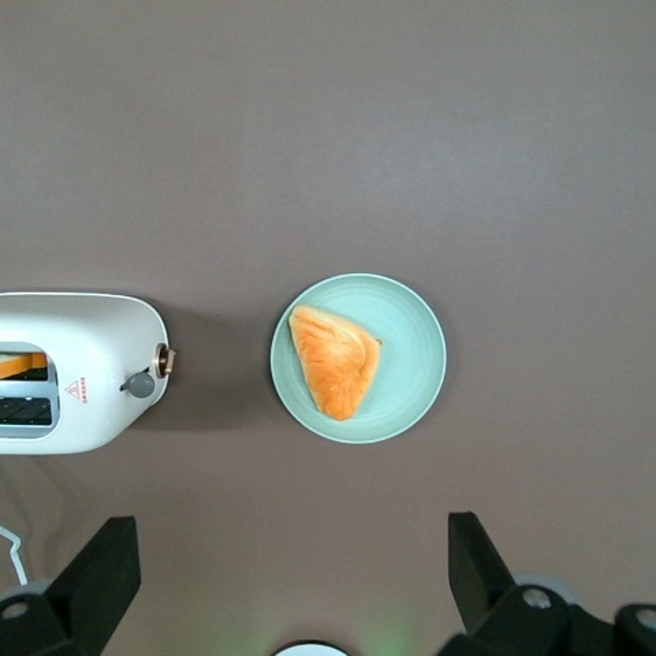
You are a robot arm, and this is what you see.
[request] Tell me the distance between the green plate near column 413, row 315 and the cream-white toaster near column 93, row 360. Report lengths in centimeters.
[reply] The distance is about 33cm.
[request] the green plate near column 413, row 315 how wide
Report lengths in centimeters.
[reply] I'd estimate 20cm.
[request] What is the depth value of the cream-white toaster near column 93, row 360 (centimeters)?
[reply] The cream-white toaster near column 93, row 360 sits about 46cm away.
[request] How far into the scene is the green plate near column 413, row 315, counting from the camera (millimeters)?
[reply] About 595mm from the camera.
